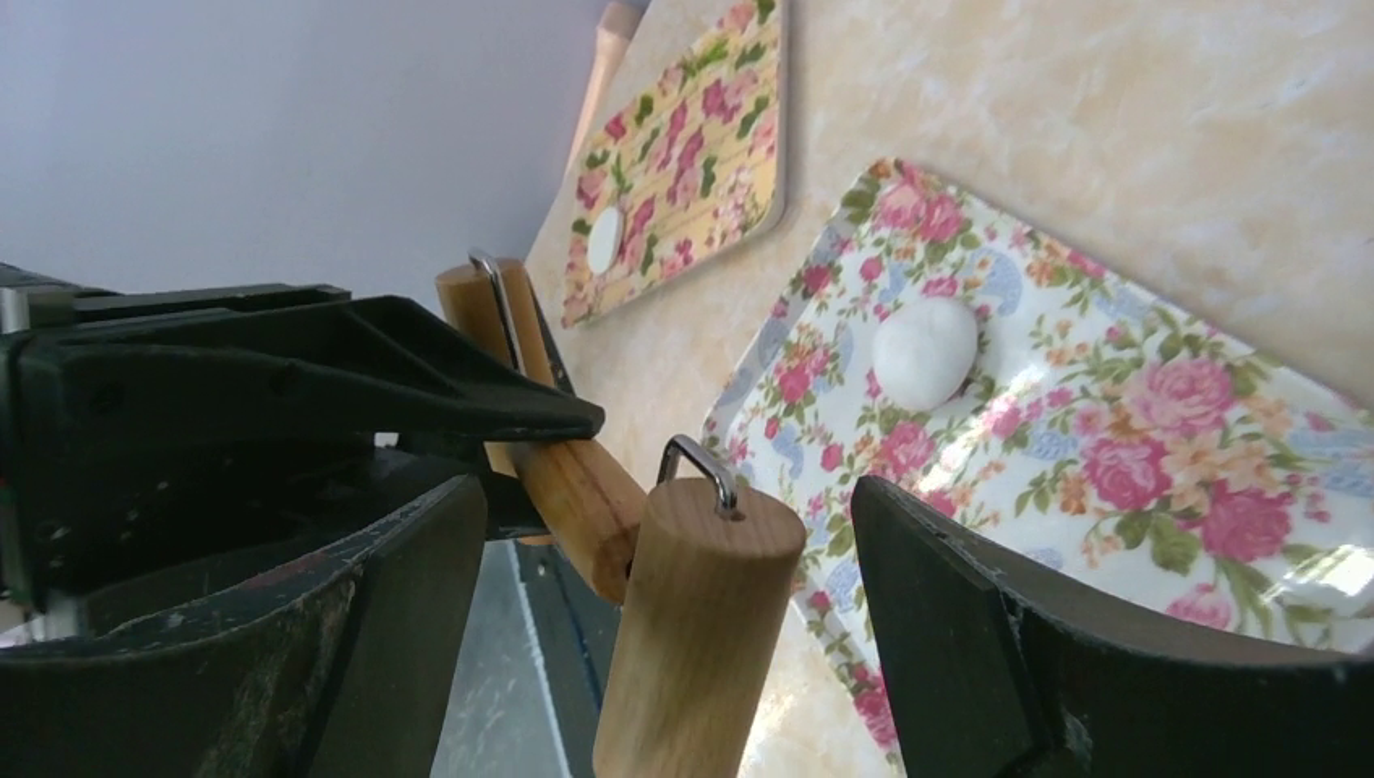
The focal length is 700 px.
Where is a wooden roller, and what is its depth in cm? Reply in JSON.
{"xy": [718, 558], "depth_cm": 11.5}
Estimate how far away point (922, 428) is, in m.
0.340
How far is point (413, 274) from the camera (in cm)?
86.9
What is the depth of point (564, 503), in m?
0.171
